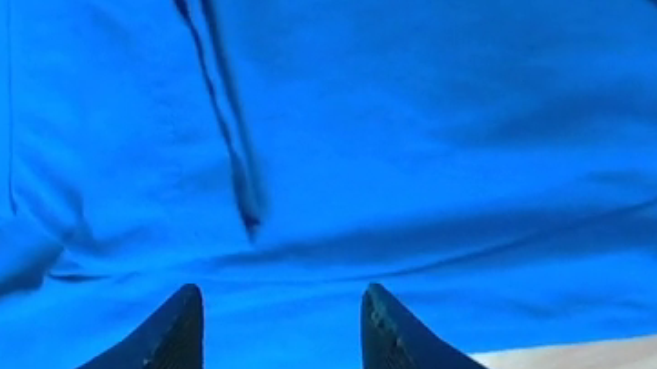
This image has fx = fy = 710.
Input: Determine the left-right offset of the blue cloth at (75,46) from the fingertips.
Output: For the blue cloth at (75,46): 5.5 centimeters left.
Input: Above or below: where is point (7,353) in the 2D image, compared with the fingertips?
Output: Point (7,353) appears below the fingertips in the 2D image.
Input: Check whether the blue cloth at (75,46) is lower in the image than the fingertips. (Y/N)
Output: N.
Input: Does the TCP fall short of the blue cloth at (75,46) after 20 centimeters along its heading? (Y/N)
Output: N.
